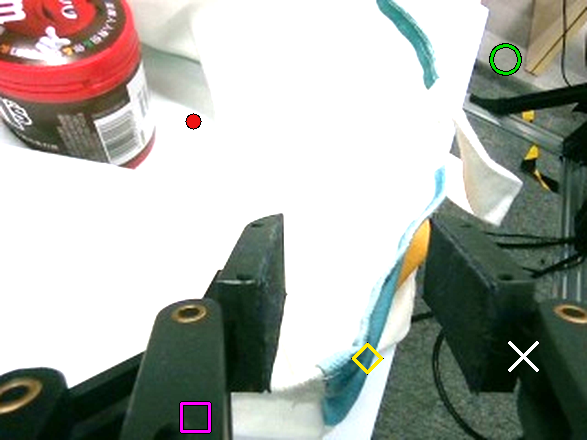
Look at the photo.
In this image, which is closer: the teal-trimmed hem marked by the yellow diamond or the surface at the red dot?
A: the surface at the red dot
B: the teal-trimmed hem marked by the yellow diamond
B
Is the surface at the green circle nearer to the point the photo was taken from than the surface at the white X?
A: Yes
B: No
B
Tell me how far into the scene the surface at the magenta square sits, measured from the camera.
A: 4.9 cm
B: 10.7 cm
A
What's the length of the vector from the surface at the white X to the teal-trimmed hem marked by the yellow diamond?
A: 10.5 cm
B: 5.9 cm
B
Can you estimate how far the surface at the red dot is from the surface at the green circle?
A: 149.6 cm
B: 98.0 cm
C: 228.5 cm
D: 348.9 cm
A
